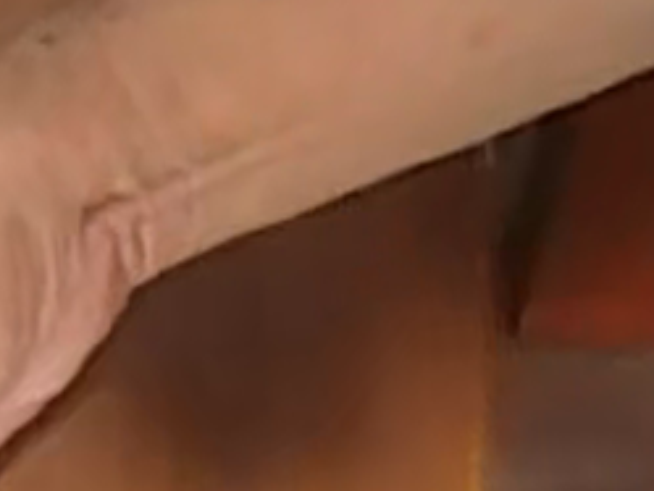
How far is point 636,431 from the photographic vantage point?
115.5 centimetres

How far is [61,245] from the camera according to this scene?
0.337 meters

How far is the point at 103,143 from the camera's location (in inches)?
13.62

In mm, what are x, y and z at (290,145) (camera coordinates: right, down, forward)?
(-7, -18, 375)

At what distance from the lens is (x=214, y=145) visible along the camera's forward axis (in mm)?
365

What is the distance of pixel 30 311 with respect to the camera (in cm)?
33.2

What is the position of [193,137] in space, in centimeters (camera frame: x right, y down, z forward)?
(-2.4, -1.9, 36.2)

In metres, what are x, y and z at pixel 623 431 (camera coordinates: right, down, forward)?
(0.162, 0.102, 1.156)

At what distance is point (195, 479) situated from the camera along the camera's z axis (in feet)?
1.450

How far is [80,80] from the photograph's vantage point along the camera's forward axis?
1.131 ft

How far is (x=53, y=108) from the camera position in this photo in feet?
1.119

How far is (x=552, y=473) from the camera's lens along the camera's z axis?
3.801 ft
